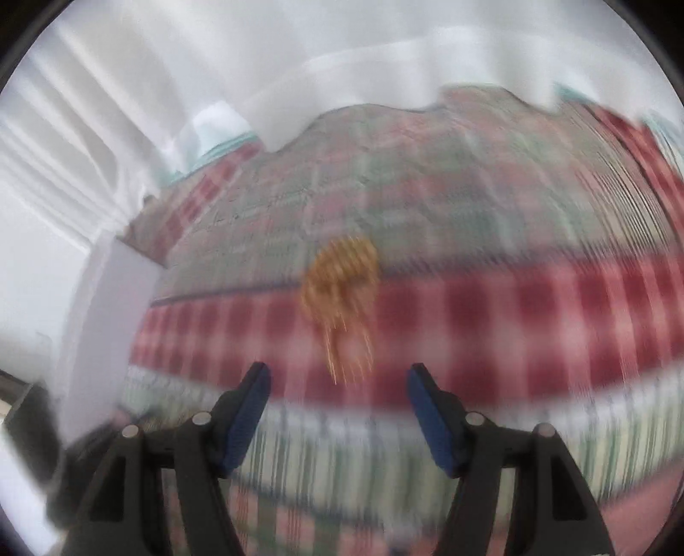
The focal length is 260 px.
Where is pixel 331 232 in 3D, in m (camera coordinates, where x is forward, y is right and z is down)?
(0.213, -0.005, -0.052)

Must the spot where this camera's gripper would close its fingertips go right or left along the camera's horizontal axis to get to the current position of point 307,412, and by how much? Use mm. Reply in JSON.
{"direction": "left", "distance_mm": 21}

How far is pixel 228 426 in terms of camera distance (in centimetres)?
7.0

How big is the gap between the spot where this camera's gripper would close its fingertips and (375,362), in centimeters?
3.4

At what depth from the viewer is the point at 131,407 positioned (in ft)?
0.849

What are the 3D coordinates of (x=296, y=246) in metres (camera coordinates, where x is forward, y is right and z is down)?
(0.224, -0.035, -0.042)

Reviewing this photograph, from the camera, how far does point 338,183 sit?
234mm

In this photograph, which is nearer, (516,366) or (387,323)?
(516,366)

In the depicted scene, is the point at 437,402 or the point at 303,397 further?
the point at 303,397

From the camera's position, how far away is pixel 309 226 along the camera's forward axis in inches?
8.93

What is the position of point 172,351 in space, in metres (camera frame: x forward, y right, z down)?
(0.250, -0.187, 0.064)

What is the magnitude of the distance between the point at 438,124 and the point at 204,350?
0.324 metres

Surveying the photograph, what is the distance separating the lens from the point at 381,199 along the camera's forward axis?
0.205 metres

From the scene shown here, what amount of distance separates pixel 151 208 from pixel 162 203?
0.260ft

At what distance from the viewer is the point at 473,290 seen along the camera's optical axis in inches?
5.73

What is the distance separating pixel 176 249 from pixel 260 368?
1.084 ft

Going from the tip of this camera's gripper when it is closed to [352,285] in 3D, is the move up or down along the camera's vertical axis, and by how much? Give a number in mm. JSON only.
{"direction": "up", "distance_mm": 44}

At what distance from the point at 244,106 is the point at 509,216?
315 millimetres

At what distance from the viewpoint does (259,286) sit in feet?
0.736

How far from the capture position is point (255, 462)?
16.0 cm

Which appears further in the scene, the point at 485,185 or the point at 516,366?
the point at 485,185

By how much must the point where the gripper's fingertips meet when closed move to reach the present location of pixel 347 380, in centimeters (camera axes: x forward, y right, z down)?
(2.9, 0.5, 1.6)

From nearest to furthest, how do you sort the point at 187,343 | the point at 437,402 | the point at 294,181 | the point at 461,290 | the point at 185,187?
the point at 437,402, the point at 461,290, the point at 187,343, the point at 294,181, the point at 185,187

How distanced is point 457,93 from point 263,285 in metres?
0.312

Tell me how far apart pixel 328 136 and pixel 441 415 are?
31.4 centimetres

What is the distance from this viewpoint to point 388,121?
0.243m

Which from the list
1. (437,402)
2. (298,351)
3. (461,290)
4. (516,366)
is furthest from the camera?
(298,351)
